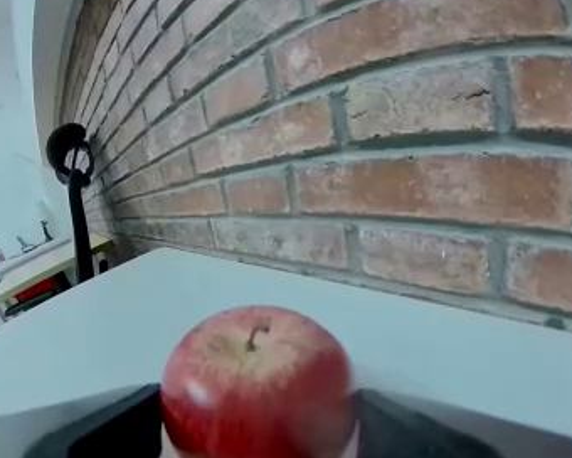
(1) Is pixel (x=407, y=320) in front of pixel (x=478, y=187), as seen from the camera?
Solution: No
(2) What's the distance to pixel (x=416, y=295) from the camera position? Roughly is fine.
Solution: 8 inches
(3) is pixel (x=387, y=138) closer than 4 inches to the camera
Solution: No
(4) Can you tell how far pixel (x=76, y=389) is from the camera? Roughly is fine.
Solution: 6 inches
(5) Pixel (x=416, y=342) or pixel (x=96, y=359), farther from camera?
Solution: Pixel (x=96, y=359)
